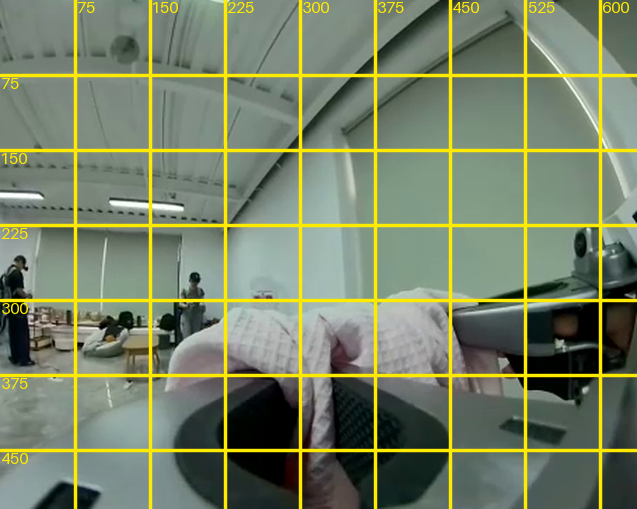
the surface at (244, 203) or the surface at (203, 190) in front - The surface at (203, 190)
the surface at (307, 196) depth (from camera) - 7 ft
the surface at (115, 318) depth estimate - 11 ft
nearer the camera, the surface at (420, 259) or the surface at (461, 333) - The surface at (461, 333)
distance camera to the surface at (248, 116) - 6 ft
